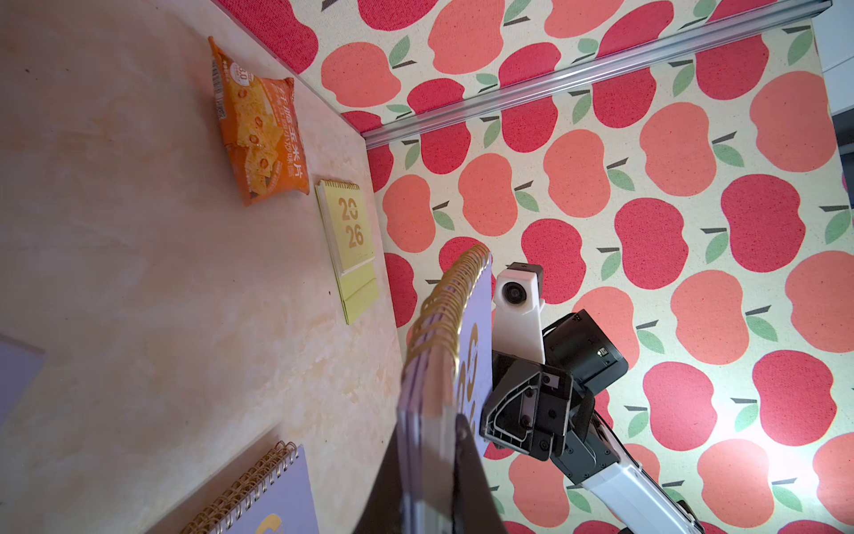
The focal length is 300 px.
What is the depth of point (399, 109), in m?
0.689
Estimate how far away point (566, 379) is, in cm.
23.6
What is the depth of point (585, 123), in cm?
67.9
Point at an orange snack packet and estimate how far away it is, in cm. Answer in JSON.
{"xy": [256, 114], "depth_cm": 28.4}
